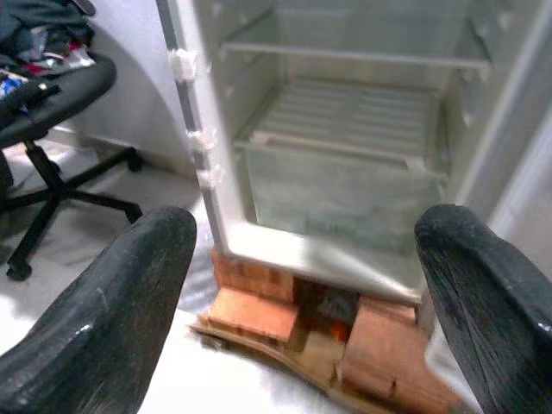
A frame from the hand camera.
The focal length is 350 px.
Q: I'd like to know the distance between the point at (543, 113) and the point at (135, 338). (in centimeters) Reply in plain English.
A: The distance from the point at (543, 113) to the point at (135, 338) is 36.5 centimeters.
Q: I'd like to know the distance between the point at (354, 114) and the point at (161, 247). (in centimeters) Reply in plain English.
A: The distance from the point at (354, 114) to the point at (161, 247) is 60.7 centimeters.
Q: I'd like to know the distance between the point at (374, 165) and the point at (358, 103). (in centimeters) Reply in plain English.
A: The distance from the point at (374, 165) to the point at (358, 103) is 17.0 centimeters.
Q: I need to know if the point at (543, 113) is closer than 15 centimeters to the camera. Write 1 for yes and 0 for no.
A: 0
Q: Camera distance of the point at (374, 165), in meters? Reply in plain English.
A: The estimated depth of the point at (374, 165) from the camera is 0.555 meters.
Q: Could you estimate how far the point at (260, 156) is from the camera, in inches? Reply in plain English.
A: Seen from the camera, the point at (260, 156) lies at a depth of 24.9 inches.
